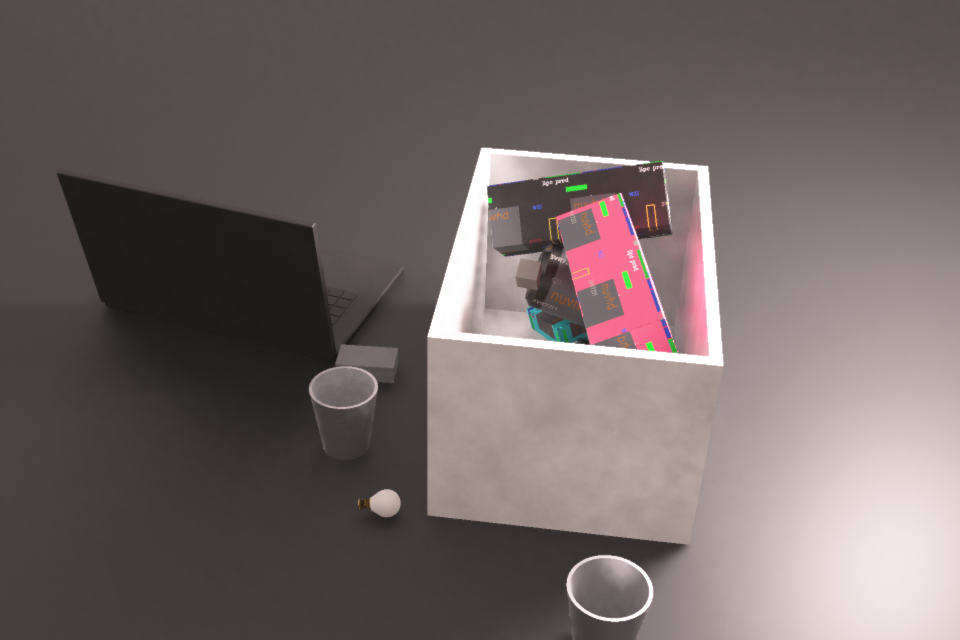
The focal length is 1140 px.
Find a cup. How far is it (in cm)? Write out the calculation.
Location: (607, 598)
Endpoints: (568, 597), (651, 597)
Size in pixels = 651 - 568 = 83 px
Physical size ~ 7.2 cm
Depth = focal length * physical size / size in pixels = 1140 * 7.2 / 83 = 98.9 cm
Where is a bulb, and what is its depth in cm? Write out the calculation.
Location: (382, 503)
Endpoints: (358, 503), (399, 503)
Size in pixels = 399 - 358 = 41 px
Physical size ~ 4.1 cm
Depth = focal length * physical size / size in pixels = 1140 * 4.1 / 41 = 114.0 cm
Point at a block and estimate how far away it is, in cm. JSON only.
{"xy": [528, 274], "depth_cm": 118.9}
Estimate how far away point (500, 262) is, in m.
1.394
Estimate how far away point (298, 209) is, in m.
1.634
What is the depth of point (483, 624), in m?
1.027
